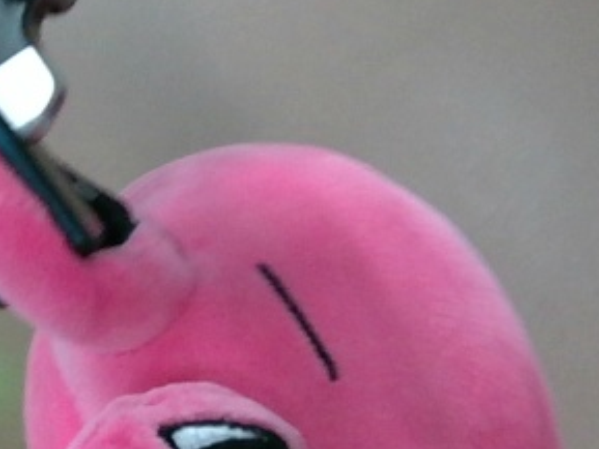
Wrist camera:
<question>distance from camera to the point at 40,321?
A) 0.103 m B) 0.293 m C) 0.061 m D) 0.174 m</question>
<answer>D</answer>
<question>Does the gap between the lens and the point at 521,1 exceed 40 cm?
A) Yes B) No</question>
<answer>A</answer>
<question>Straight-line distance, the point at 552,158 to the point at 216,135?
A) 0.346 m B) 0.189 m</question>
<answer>A</answer>
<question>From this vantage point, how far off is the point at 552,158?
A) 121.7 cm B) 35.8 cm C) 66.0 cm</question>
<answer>C</answer>
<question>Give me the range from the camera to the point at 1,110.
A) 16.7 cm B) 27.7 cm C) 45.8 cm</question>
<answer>A</answer>
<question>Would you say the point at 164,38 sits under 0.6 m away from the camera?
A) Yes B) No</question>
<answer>B</answer>
